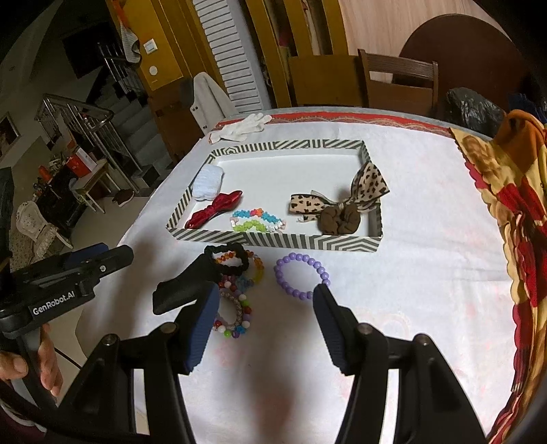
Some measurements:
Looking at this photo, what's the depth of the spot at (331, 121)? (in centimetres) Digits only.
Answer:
48.6
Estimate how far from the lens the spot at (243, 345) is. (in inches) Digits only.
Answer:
8.9
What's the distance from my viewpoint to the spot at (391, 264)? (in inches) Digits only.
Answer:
9.3
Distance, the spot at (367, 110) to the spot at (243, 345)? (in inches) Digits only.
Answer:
26.4
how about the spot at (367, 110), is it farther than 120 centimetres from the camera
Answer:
No.
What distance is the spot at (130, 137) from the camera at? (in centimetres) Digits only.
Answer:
200.2
